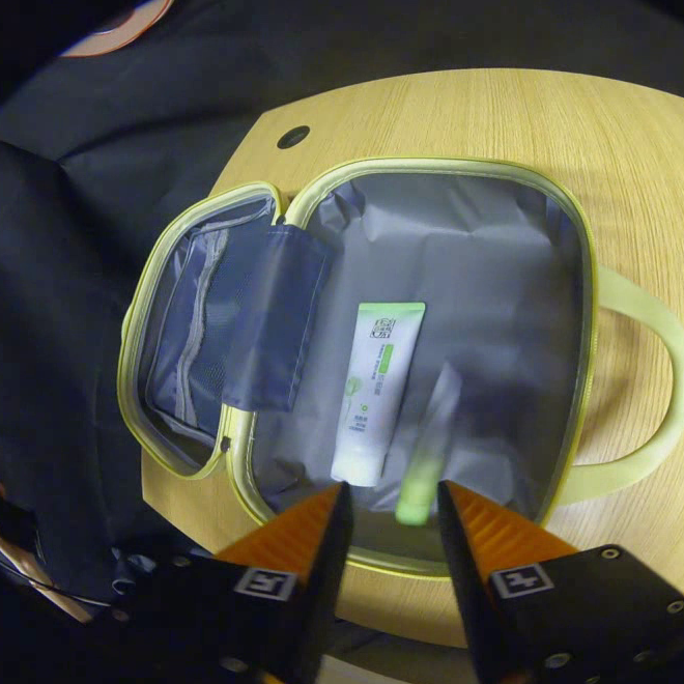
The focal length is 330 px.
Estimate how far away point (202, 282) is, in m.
0.312
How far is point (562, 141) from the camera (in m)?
0.236
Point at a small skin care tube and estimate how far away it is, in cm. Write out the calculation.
Position in the image: (387, 331)
Edge pixels: (345, 383), (402, 397)
Apparent size = √((402 − 345)² + (397 − 383)²) = 59 px
Physical size ≈ 4.2 cm
Depth = focal length × physical size / apparent size = 330 × 4.2 / 59 = 23.5 cm
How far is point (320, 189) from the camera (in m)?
0.238
